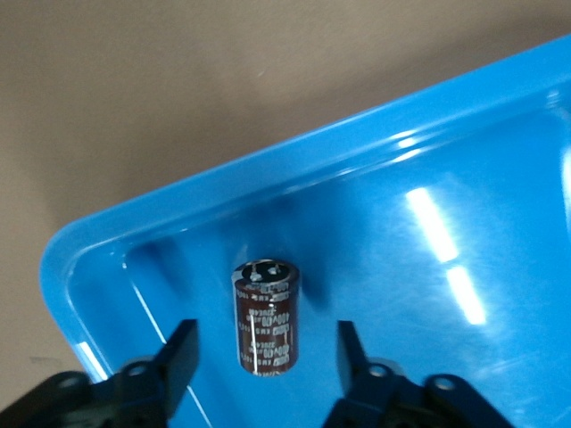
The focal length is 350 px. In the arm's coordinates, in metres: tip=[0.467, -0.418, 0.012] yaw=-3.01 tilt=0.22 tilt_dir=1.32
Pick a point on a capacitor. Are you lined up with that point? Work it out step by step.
Capacitor: at (265, 318)
Spot straight below the gripper: (266, 348)
Error right in the image ~ 0.002 m
Error up in the image ~ 0.025 m
Image right, in the arm's axes = (cos(yaw), sin(yaw)) = (cos(-3.01), sin(-3.01)) = (-0.991, -0.131)
Image up, in the arm's axes = (-sin(yaw), cos(yaw)) = (0.131, -0.991)
Move = error right * image right + error up * image up = 0.002 * (-0.991, -0.131) + 0.025 * (0.131, -0.991) = (0.001, -0.025) m
New position = tip + move = (0.467, -0.418) + (0.001, -0.025) = (0.468, -0.443) m
Distance to move = sqrt(0.001**2 + (-0.025)**2) = 0.025 m
Lined up (within 0.02 m)? 0.025 >= 0.02, so no
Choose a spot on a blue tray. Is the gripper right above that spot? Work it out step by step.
Blue tray: at (463, 223)
Spot straight below the gripper: (266, 348)
Error right in the image ~ 0.088 m
Error up in the image ~ 0.059 m
Image right, in the arm's axes = (cos(yaw), sin(yaw)) = (cos(-3.01), sin(-3.01)) = (-0.991, -0.131)
Image up, in the arm's axes = (-sin(yaw), cos(yaw)) = (0.131, -0.991)
Move = error right * image right + error up * image up = 0.088 * (-0.991, -0.131) + 0.059 * (0.131, -0.991) = (-0.079, -0.070) m
New position = tip + move = (0.467, -0.418) + (-0.079, -0.070) = (0.388, -0.488) m
Distance to move = sqrt((-0.079)**2 + (-0.070)**2) = 0.106 m
Lined up (within 0.02 m)? 0.106 >= 0.02, so no
